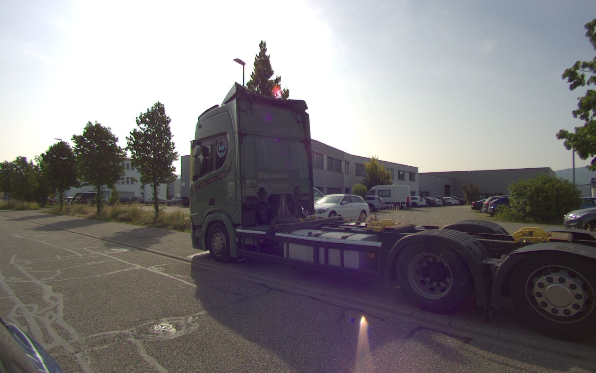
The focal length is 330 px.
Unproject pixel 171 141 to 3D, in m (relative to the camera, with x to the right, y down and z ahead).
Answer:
(-6.57, -2.28, 16.96)

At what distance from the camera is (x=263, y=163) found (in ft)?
24.1

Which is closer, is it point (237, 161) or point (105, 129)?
point (237, 161)

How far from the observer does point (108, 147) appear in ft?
71.2

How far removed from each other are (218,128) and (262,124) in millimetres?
984

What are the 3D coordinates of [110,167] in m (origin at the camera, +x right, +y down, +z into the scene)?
(-12.31, -1.23, 21.39)

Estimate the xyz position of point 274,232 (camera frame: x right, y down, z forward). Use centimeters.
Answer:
(-45, 85, 630)

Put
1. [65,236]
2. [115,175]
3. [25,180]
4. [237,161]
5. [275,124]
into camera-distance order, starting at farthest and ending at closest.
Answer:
[25,180] > [115,175] > [65,236] > [275,124] > [237,161]

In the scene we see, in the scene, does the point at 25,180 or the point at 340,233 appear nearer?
the point at 340,233

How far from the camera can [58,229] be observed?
1520 centimetres

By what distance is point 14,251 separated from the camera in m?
8.82

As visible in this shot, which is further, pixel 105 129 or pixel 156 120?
pixel 105 129

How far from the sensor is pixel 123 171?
22.1 meters

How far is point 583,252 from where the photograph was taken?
3340 millimetres

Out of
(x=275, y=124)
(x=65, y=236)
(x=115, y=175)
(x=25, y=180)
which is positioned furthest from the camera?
(x=25, y=180)

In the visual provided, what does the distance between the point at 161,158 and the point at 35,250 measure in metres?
7.89

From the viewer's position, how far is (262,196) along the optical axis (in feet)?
23.7

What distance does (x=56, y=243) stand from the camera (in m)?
10.6

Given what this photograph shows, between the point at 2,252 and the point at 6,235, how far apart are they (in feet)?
18.4

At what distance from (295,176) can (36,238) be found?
420 inches

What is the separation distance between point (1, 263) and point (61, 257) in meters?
1.13

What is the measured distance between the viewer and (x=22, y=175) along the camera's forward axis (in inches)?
1439

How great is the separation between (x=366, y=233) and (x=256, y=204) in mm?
2546
